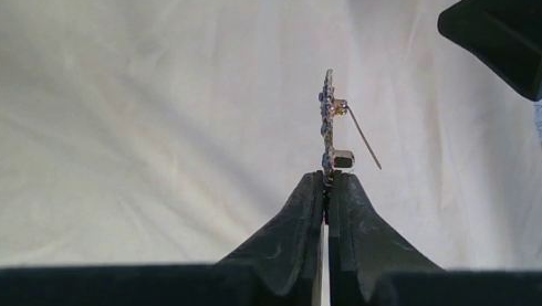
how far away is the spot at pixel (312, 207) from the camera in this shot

roughly 4 inches

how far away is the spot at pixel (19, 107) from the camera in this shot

roughly 9 inches

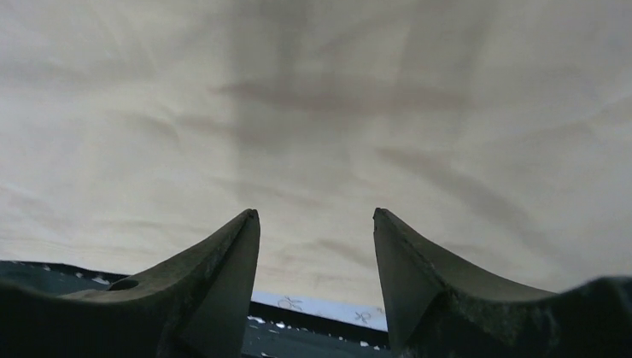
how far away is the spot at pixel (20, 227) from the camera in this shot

roughly 9 inches

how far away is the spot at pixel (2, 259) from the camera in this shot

roughly 10 inches

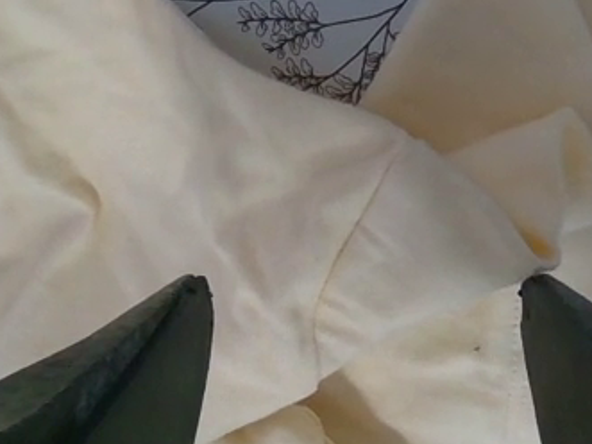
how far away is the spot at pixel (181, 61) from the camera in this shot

roughly 7 inches

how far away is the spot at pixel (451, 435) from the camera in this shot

roughly 9 inches

